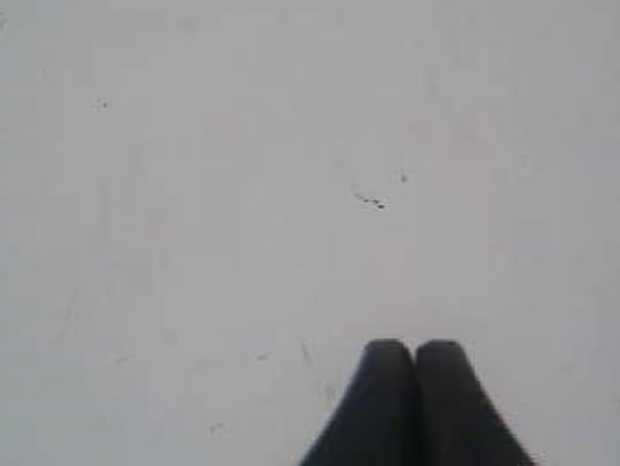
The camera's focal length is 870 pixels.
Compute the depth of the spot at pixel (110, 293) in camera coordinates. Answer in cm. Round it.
32
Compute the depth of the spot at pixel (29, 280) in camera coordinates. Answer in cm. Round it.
34
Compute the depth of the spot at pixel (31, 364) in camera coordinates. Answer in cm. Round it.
31
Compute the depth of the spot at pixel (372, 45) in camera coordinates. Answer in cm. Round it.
40
